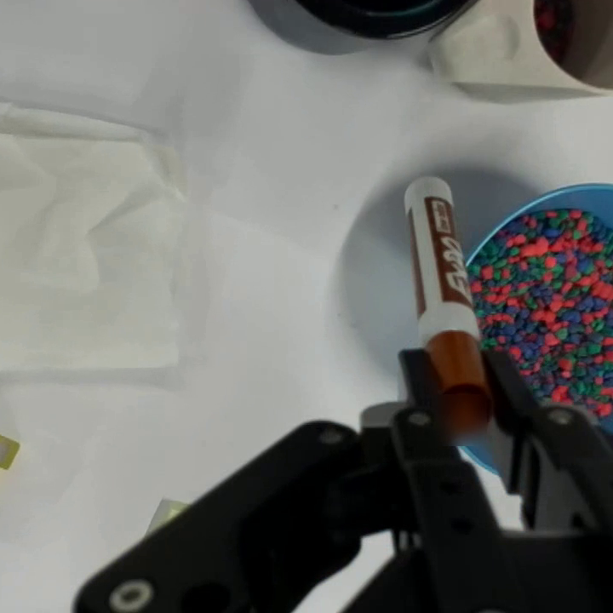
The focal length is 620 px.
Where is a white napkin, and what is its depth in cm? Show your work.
Pixel: (45, 190)
Edges: (42, 110), (50, 368)
Size in pixels = √((50 − 42)² + (368 − 110)²) = 258 px
Physical size ≈ 13.2 cm
Distance from the camera = focal length × physical size / size in pixels = 620 × 13.2 / 258 = 31.7 cm
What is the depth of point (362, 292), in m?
0.378
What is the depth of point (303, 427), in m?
0.124
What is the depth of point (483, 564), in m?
0.079
